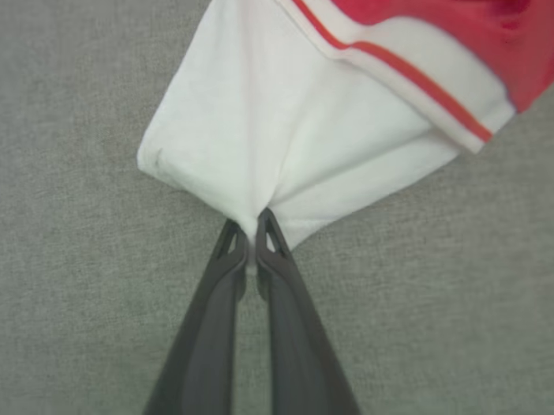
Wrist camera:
Query: How far does the camera sit from the spot at pixel x=450, y=263? (Unit: inches)
Result: 4.6
Query: Estimate the distance from the camera to the spot at pixel x=83, y=336. (Unit: inches)
Result: 4.8
Query: Give me the depth of the spot at pixel x=328, y=263. (Unit: inches)
Result: 4.7
Query: Taking 2.1 in as the threshold, is the spot at pixel x=115, y=330 beyond it from the camera? (Y/N)
Result: Y
